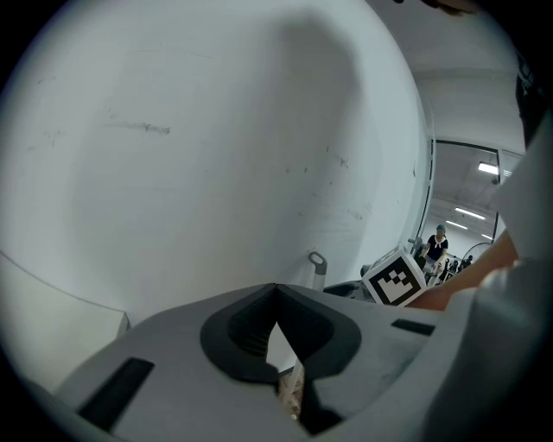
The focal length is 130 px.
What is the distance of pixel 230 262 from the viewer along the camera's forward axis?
16.4cm

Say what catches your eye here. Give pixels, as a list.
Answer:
- person (435, 243)

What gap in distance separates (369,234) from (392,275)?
27.2 centimetres

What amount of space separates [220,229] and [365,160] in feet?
1.062

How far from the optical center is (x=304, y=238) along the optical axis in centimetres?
21.8

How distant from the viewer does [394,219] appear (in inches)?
19.09

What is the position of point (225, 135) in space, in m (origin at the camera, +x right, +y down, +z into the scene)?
(-0.054, -0.092, 0.119)

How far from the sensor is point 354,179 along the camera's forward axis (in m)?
0.243

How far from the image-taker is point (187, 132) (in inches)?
3.93

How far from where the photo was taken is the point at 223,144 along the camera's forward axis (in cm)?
12.1

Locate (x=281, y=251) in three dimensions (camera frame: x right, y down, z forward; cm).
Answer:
(0.7, 4.8, 20.1)

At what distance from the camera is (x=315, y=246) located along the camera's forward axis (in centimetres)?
23.9

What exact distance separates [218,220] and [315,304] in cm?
12.7

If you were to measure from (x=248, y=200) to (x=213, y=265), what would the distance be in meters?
0.094

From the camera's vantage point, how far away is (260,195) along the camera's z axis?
0.159 meters

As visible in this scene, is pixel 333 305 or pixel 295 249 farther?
pixel 295 249

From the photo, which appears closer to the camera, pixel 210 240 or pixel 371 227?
pixel 210 240

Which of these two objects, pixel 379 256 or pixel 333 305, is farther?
pixel 379 256
